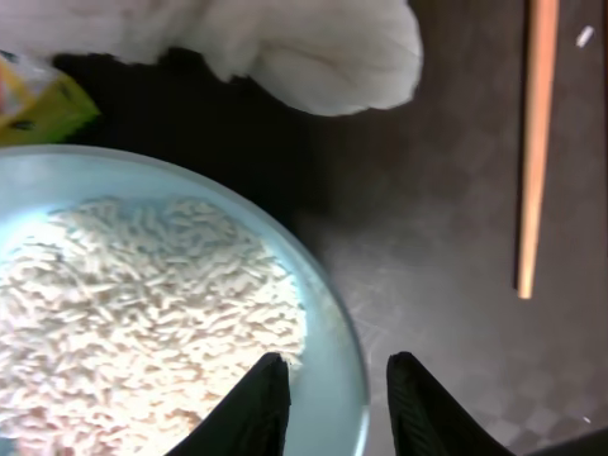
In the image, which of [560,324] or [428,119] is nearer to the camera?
[428,119]

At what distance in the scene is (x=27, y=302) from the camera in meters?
0.118

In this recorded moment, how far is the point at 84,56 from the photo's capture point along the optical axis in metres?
0.116

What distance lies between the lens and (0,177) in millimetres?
95

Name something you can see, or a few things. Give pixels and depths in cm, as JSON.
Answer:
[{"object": "paper wad", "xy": [304, 51], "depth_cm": 9.4}, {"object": "light blue bowl", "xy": [128, 171], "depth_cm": 10.2}, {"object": "white rice", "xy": [142, 331], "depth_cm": 11.9}, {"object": "chopsticks", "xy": [533, 151], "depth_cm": 12.7}]

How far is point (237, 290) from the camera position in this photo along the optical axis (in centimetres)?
12.2

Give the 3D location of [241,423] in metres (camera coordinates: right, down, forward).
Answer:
(-0.009, 0.030, 0.063)

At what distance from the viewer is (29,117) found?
110 millimetres

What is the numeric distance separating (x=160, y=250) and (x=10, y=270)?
0.040m

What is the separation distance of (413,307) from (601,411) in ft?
0.316

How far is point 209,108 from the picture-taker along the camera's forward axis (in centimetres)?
12.1

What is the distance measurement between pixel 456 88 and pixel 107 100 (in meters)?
0.103

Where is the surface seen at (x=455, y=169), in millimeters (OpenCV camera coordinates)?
(49, -19, 129)

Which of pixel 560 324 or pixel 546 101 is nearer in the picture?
pixel 546 101

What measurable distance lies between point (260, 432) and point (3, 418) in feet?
0.302

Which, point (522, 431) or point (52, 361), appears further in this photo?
point (522, 431)

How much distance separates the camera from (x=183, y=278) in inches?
4.72

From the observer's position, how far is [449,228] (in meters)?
0.134
